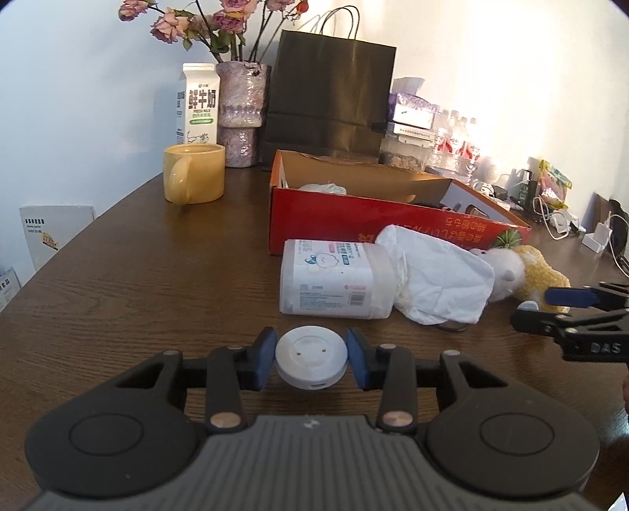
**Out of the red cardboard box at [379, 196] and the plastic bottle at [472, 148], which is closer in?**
The red cardboard box

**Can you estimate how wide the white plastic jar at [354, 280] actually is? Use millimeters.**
82 millimetres

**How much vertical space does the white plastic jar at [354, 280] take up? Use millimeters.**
46 millimetres

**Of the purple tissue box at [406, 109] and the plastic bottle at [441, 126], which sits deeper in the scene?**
The plastic bottle

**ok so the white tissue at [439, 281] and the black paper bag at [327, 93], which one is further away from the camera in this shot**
The black paper bag

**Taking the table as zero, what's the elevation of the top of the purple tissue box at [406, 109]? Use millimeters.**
210 millimetres

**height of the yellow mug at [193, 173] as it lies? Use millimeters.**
76 millimetres

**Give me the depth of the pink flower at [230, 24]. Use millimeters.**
394 millimetres

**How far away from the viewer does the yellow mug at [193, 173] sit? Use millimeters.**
368 millimetres

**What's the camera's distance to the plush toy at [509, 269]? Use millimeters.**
243 millimetres

